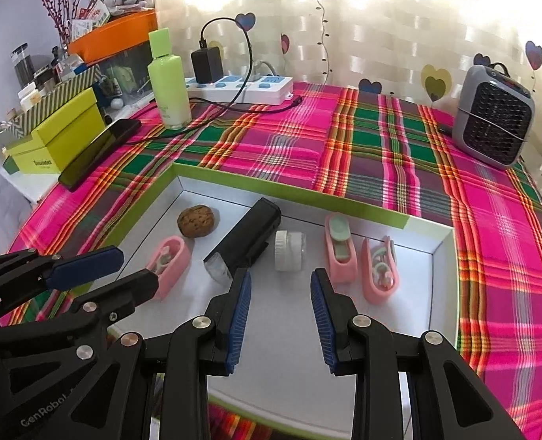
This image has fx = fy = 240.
Is the green bottle seen at x=168, y=82 nearer to the point the photo was taken from than the walnut seen at x=196, y=220? -> No.
How far is the white jar seen at x=289, y=250 from me, looking through this camera in mm? Tell me briefly. -> Somewhere near 152 millimeters.
So is the black flashlight seen at x=247, y=244 further from the camera than 90 millimeters, would you say? -> Yes.
Which is further into the scene, point x=216, y=136 or the green-rimmed tray seen at x=444, y=297? Answer in a sentence. -> Point x=216, y=136 is more distant.
